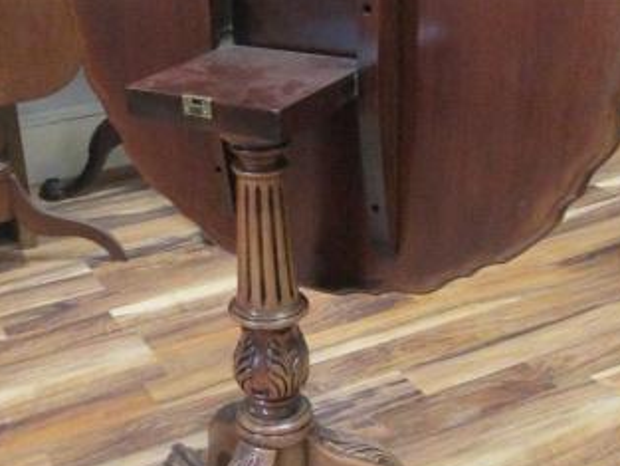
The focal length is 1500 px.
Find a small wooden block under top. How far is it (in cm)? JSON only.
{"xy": [248, 92], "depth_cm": 137.9}
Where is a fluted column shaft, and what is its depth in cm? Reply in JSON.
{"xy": [266, 302], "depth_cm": 156.2}
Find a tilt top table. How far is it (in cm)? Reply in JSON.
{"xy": [349, 10], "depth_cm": 142.8}
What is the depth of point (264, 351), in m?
1.621
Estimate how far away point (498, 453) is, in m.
2.085
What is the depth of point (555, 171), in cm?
139.1
